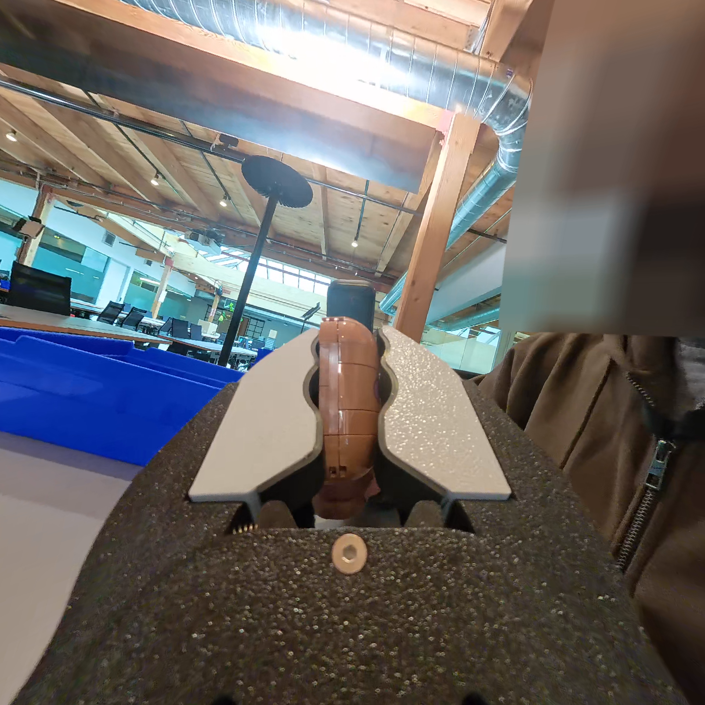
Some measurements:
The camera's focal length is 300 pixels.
Weighing the blue plastic bin @ (76, 393) against the grey table @ (46, 515) for camera distance, the nearer is the grey table.
Weighing pixel (282, 168) against pixel (110, 396) for camera distance, the nearer is pixel (110, 396).
Weighing pixel (80, 43) against pixel (10, 559) for camera distance, the nearer is pixel (10, 559).
Weighing pixel (244, 283) against pixel (505, 167) for camera distance, the nearer is pixel (244, 283).
The vector from pixel (10, 559) to pixel (282, 168) has a length of 1.82 metres.
A string stretched from the grey table @ (46, 515) to pixel (505, 167) would measure 2.63 metres.
The distance from the camera to pixel (423, 256) is 1.94 metres.
distance from pixel (423, 256) to the blue plastic bin @ (76, 393) is roughly 1.92 metres
